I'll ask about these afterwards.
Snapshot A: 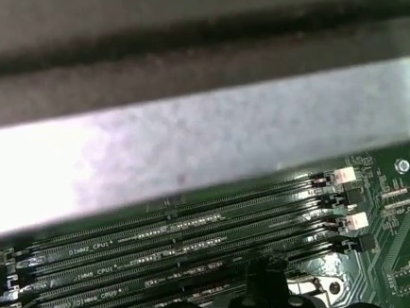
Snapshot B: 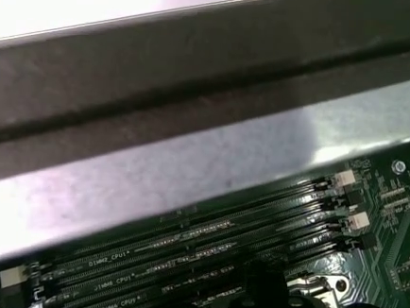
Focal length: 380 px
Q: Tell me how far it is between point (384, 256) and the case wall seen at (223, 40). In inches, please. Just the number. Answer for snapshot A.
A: 7.3
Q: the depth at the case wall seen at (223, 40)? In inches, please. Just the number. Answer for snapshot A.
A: 1.1
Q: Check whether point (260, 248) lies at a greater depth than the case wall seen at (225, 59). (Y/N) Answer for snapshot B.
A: Y.
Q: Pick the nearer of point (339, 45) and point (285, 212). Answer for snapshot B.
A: point (339, 45)
